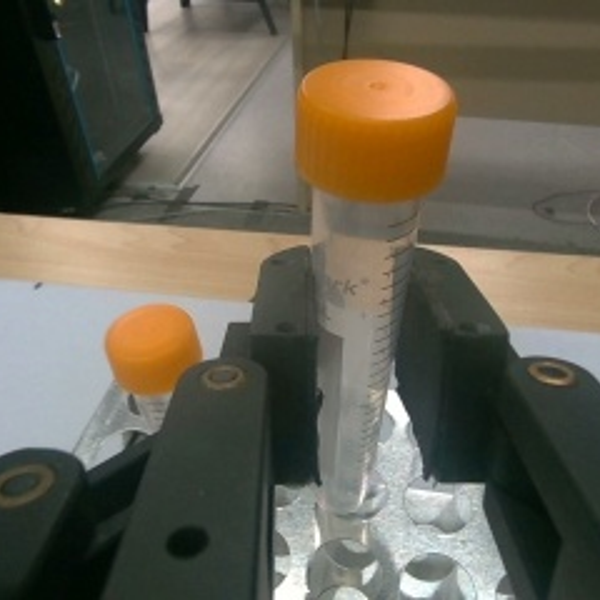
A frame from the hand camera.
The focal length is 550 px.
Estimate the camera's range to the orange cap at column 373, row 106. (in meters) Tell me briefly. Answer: The depth of the orange cap at column 373, row 106 is 0.059m.
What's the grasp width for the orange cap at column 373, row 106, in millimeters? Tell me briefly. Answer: The orange cap at column 373, row 106 measures 17mm across.
